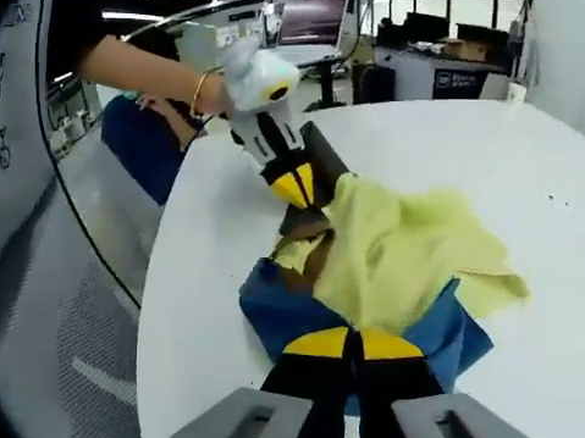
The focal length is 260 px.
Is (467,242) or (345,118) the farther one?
(345,118)

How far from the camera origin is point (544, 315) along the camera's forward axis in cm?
14.5

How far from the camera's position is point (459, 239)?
23.5 cm

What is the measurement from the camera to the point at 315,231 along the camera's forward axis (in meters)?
0.277

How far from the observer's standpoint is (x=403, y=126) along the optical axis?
48.4 cm

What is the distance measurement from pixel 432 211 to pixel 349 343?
21.9 centimetres

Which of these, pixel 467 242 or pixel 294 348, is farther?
pixel 467 242

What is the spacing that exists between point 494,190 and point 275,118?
1.065ft

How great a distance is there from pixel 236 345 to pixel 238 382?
0.034 m

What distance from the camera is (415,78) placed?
6.062 ft

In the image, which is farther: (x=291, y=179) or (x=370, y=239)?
(x=291, y=179)

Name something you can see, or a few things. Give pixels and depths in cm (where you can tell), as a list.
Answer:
- monitor (316, 14): 60.0 cm
- blue hem (275, 315)
- garment (398, 242): 23.0 cm

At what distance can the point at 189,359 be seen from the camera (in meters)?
0.196

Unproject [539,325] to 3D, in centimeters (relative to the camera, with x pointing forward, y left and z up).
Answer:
(14.1, -22.1, -10.6)

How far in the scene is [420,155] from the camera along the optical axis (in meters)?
0.385

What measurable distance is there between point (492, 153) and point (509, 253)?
265mm

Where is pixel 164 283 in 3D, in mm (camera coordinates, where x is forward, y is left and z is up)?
(268, 152, -74)

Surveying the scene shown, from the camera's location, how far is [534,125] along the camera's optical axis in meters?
0.467
